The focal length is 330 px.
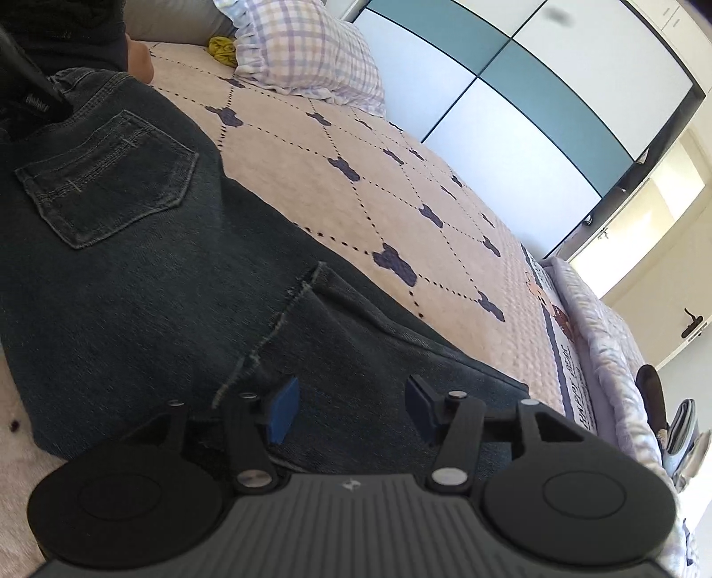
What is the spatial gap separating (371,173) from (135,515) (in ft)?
1.929

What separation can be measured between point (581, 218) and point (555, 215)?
153 millimetres

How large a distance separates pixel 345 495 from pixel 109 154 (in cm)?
24.0

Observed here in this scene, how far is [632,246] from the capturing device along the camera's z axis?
6.553 feet

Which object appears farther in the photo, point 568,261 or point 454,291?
point 568,261

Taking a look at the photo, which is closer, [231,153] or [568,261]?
[231,153]

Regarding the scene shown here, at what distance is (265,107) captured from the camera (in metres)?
0.501

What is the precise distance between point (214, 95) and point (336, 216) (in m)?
0.307

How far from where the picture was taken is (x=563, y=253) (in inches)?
58.46

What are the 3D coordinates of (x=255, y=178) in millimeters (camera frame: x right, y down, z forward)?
(-98, -125, 312)

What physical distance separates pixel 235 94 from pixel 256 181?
0.303 metres

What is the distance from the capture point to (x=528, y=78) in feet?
3.786

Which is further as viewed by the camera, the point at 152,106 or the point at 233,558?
the point at 152,106

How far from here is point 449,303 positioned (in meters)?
0.391

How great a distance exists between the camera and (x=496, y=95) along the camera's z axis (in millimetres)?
1263

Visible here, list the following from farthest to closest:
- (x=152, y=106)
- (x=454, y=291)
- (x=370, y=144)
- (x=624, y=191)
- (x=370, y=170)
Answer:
(x=624, y=191)
(x=370, y=144)
(x=370, y=170)
(x=454, y=291)
(x=152, y=106)

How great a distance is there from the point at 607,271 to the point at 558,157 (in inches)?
60.14

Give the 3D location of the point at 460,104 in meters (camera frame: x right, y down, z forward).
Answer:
(0.536, -0.970, 1.356)

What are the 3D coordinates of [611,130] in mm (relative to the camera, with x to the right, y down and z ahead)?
(1292, -851, 1088)

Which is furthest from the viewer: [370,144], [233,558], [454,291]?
[370,144]

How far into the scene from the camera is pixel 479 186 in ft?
4.903

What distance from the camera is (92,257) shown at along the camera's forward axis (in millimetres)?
130

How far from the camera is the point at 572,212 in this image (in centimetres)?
136.7
